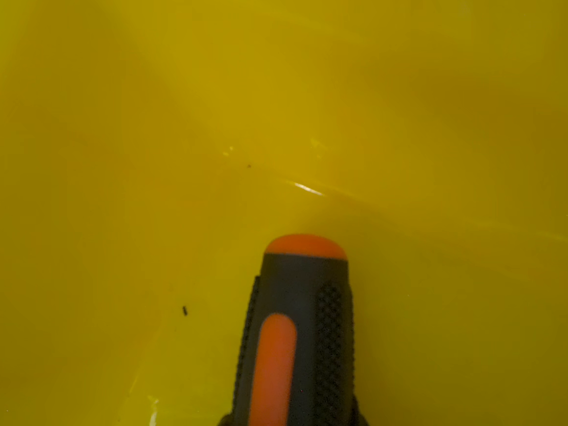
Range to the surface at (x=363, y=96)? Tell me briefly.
63mm from the camera.

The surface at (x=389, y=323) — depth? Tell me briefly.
Roughly 99mm from the viewpoint.

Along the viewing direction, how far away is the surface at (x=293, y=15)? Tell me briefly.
Somewhere near 57mm.

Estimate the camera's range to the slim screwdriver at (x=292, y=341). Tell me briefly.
It's about 72mm away.

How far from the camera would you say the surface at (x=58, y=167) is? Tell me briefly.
It's roughly 69mm from the lens.

